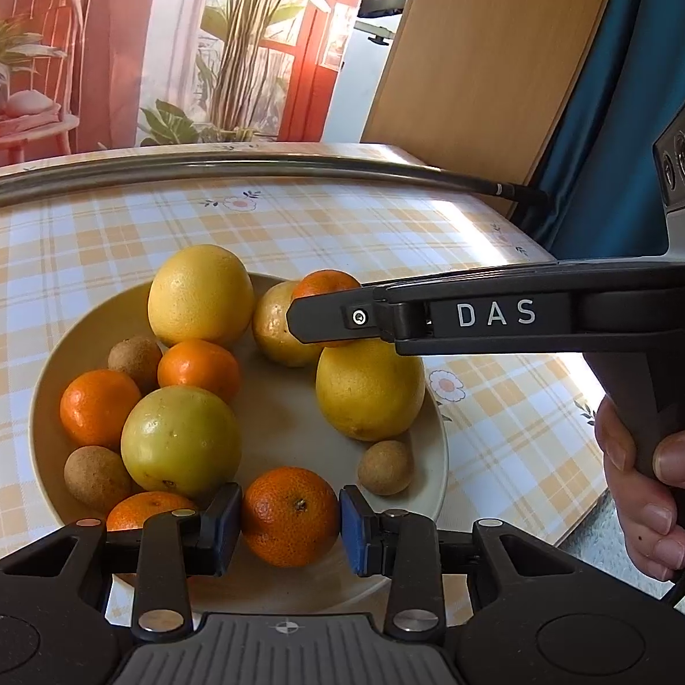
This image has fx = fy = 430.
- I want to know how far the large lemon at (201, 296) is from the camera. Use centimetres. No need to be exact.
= 20
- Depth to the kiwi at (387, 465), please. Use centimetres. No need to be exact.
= 19
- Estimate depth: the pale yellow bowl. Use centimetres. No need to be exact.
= 22
